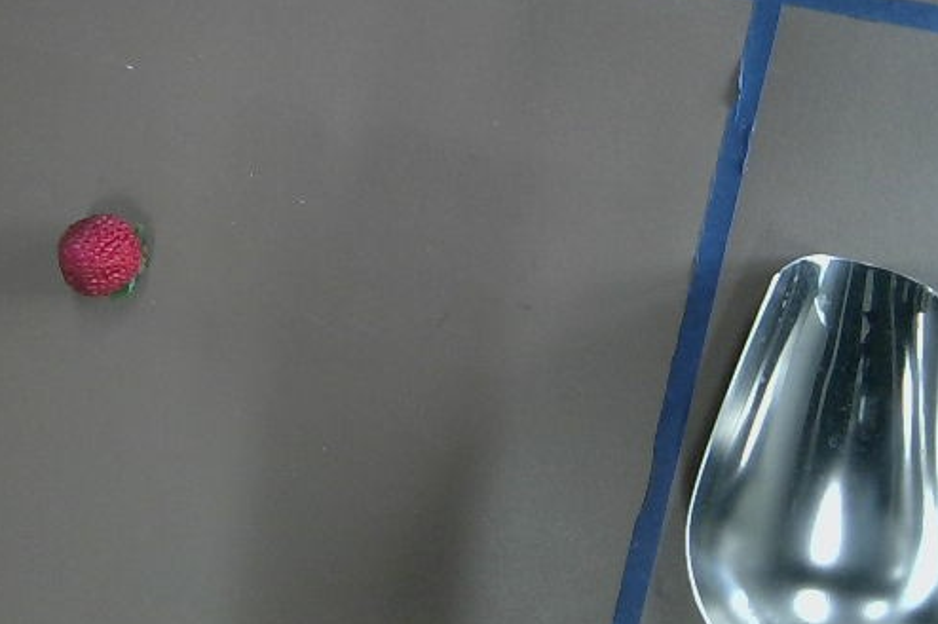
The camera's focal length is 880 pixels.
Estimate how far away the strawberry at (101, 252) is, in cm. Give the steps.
True size ≈ 3.1 cm
Edge pixels: (101, 215), (101, 294)
Apparent size = 294 - 215 = 79 px
Depth = focal length · true size / apparent size = 880 · 3.1 / 79 = 34.5 cm
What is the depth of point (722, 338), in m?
0.328
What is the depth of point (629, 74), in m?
0.335
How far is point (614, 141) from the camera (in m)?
0.335
